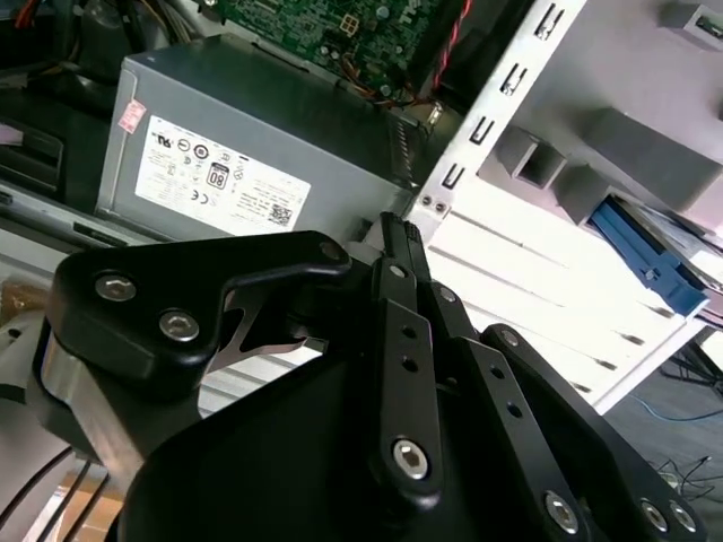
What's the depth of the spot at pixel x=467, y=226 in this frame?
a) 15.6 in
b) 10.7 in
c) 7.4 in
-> a
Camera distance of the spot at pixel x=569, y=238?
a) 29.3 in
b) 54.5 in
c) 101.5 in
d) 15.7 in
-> d
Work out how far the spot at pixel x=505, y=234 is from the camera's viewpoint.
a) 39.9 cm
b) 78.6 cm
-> a
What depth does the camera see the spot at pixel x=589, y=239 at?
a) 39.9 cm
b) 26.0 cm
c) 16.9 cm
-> a
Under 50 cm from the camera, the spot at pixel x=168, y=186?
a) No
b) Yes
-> b
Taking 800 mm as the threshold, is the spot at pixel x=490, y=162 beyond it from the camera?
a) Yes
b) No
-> b
